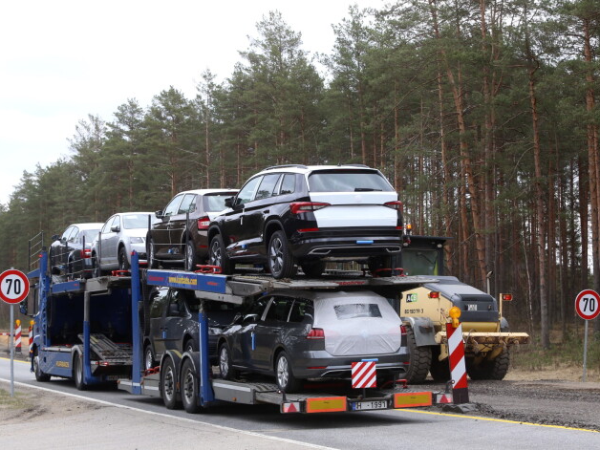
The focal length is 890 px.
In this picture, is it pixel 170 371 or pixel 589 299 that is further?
pixel 589 299

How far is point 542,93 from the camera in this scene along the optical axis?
32.5m

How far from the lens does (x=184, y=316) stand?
15886 millimetres

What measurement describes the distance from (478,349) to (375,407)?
7.37m

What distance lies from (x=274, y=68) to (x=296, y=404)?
41116 mm

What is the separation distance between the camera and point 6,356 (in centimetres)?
3757

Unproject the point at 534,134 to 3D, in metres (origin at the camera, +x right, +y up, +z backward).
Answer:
(8.47, 3.28, -32.21)

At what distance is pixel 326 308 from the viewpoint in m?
12.2

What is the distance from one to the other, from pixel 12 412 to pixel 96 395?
366 centimetres

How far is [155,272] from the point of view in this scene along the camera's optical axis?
54.0 ft

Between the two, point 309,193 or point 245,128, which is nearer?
point 309,193

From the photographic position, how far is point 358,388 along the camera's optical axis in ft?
41.9

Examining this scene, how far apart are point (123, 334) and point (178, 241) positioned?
4.87 metres

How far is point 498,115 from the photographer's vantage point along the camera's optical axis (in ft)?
113

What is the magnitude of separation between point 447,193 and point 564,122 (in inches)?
348

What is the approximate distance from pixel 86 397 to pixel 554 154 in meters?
30.1

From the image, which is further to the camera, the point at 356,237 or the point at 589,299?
the point at 589,299

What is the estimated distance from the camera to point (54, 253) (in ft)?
76.7

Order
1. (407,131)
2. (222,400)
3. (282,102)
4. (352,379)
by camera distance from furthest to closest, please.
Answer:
(282,102) > (407,131) > (222,400) > (352,379)

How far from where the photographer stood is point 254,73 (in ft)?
170

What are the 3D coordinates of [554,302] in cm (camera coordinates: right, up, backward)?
(1535, -466, -5378)

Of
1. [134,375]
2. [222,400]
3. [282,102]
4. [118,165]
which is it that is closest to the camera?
[222,400]

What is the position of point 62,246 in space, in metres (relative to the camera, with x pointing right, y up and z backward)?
(-6.14, -0.57, -23.03)
